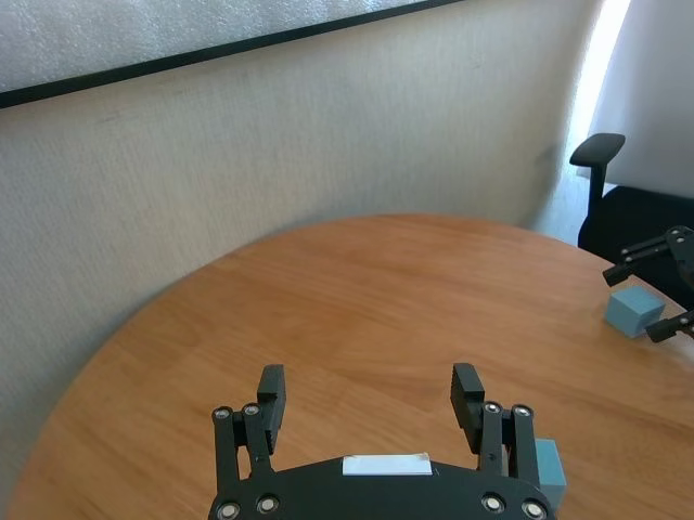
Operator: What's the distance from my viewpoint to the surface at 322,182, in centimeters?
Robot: Roughly 64.9 centimeters.
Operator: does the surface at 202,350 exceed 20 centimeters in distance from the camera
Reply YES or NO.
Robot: YES
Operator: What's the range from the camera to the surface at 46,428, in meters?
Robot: Approximately 0.372 meters.
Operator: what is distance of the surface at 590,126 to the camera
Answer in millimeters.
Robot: Around 1236 millimeters.
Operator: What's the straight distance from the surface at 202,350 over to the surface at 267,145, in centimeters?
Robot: Just about 28.1 centimeters.
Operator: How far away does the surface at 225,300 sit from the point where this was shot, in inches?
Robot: Close to 19.5 inches.
